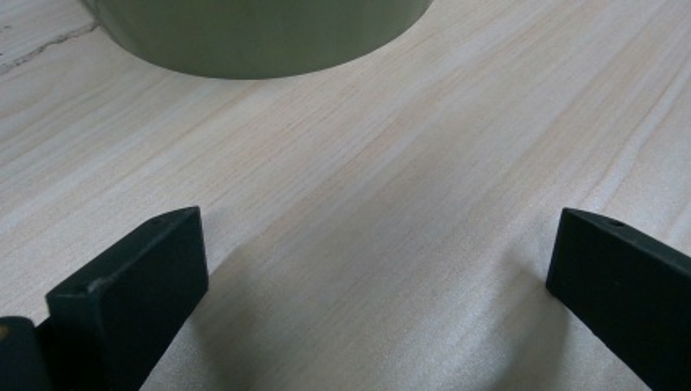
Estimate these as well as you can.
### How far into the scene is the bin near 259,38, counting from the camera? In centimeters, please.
That's 11.4cm.

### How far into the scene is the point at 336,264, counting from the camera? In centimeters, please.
That's 10.0cm.

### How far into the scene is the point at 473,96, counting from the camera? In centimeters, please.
That's 12.7cm.

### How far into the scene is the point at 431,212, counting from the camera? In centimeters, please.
That's 10.7cm.

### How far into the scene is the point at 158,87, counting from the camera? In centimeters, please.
That's 13.0cm.

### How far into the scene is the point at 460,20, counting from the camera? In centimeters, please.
That's 14.6cm.

